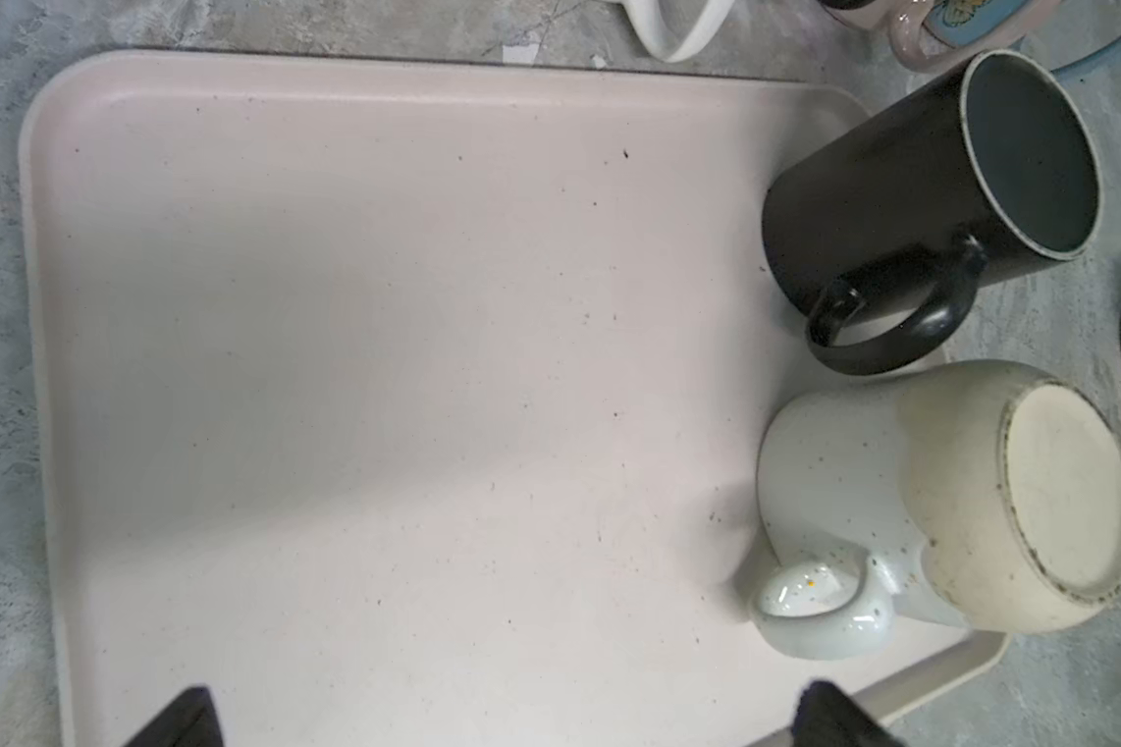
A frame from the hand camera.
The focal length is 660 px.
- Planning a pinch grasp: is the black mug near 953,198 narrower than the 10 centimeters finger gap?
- Yes
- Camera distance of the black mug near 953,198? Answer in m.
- 0.236 meters
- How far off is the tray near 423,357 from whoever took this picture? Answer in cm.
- 23.9 centimeters
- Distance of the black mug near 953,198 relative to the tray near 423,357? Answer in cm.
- 19.7 centimeters
